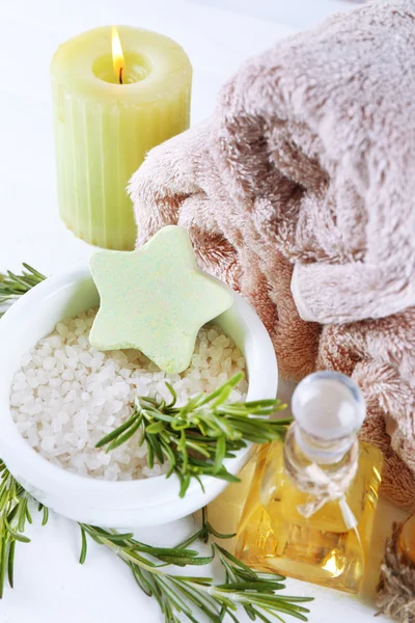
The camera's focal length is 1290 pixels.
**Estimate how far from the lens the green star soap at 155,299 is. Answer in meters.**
The camera is 0.485 m from the green star soap at 155,299.

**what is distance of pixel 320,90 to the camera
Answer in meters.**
I'd estimate 0.424 m.

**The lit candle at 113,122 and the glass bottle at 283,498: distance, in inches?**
approx 6.9 in

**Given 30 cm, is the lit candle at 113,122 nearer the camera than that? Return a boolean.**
false

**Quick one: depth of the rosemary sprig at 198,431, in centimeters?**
It's about 45.6 cm away.

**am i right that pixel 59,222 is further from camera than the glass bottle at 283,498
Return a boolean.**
true

